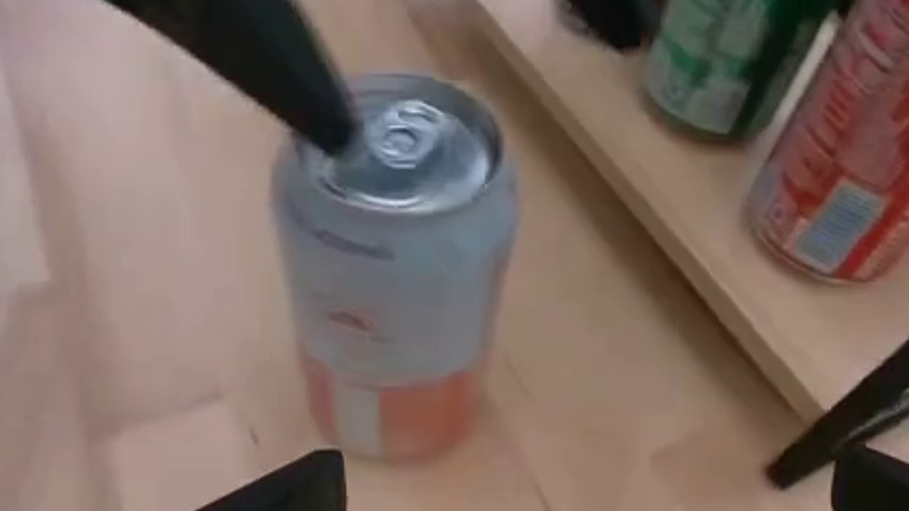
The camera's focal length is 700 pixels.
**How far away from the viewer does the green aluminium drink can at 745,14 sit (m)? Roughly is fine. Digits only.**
0.27

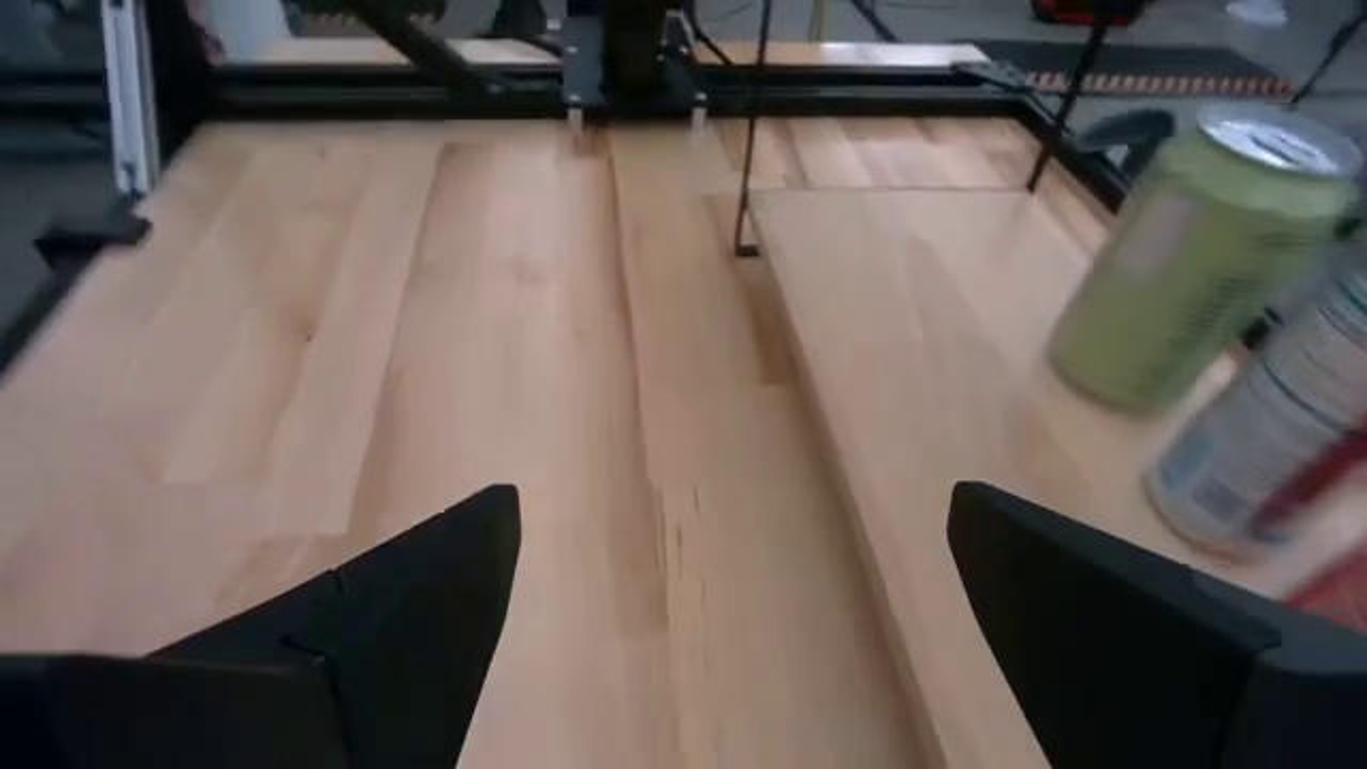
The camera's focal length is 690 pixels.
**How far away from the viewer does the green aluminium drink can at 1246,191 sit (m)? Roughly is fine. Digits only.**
0.25

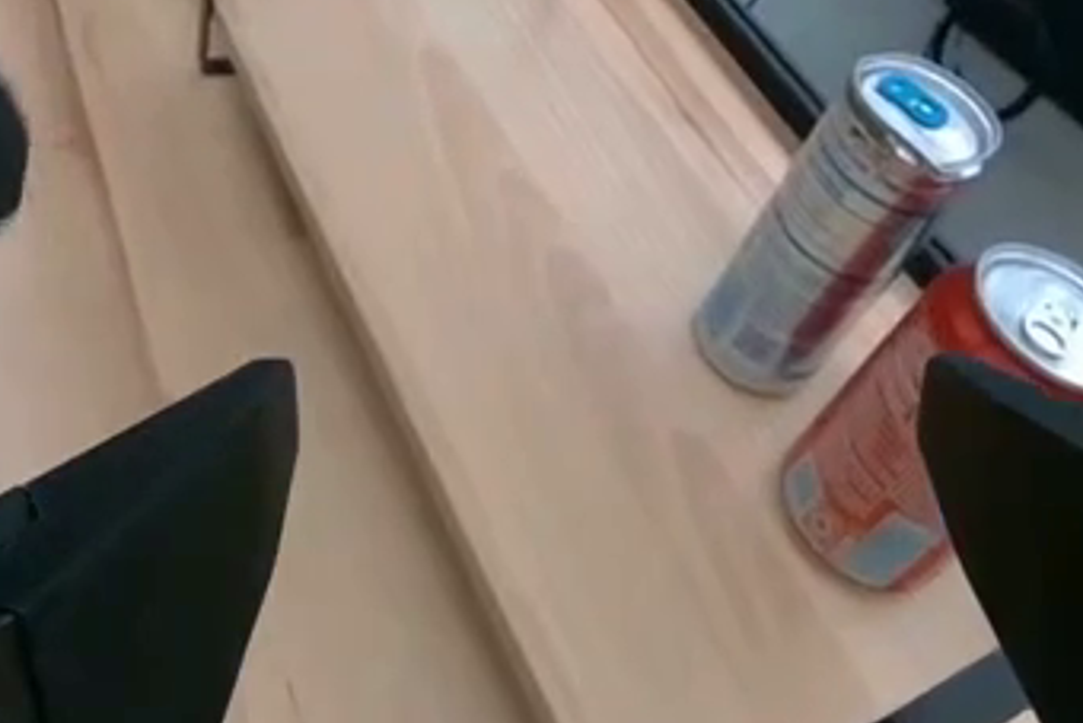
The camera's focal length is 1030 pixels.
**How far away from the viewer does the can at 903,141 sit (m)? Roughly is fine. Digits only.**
0.32

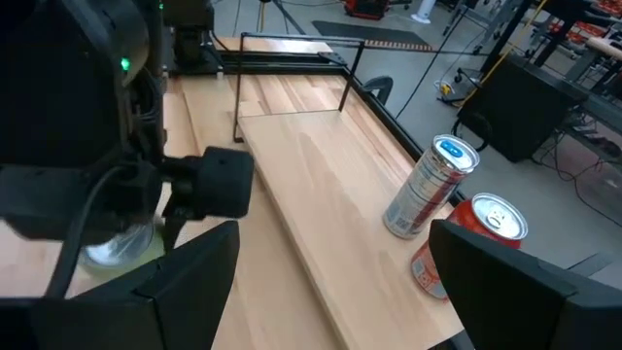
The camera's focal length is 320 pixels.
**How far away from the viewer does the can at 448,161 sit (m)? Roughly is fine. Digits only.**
0.32

